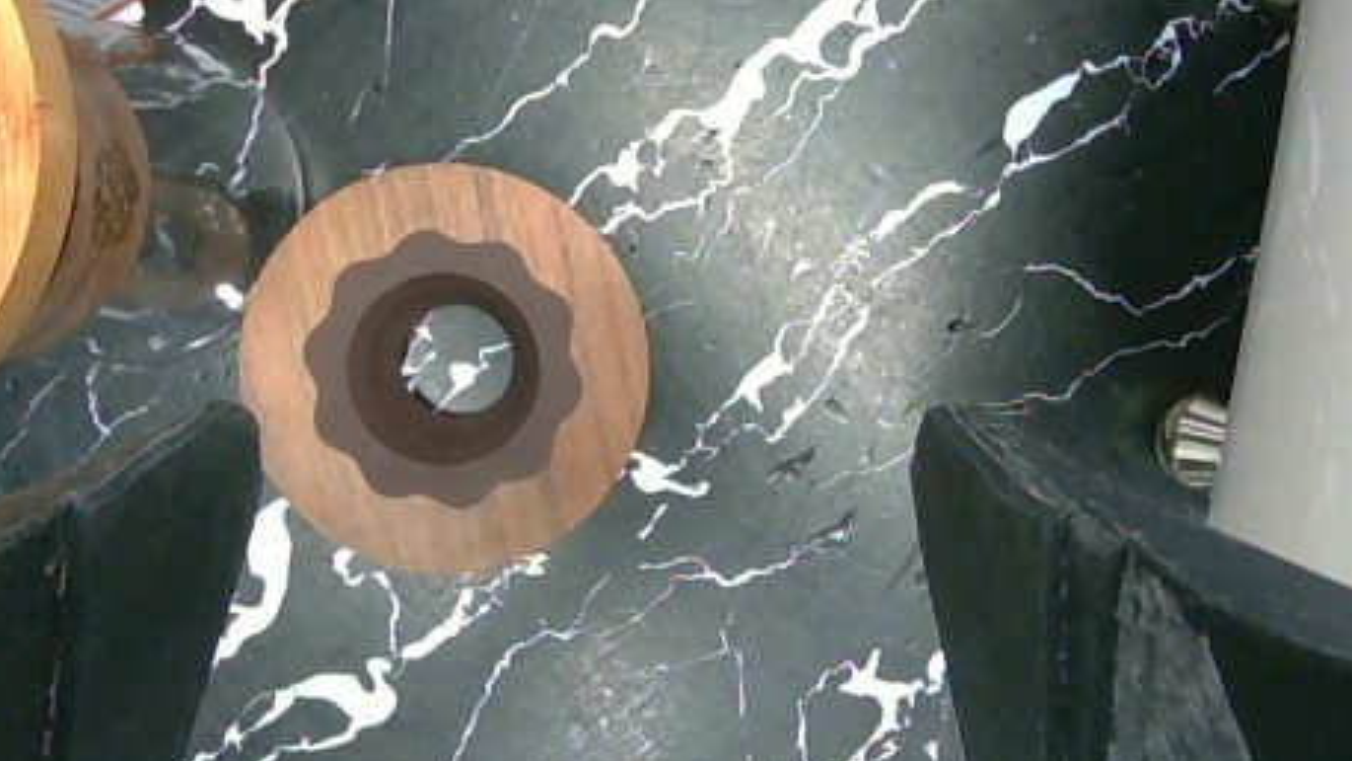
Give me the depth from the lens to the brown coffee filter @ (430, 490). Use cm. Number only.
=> 28.3
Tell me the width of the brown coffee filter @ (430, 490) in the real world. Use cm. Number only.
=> 9.8
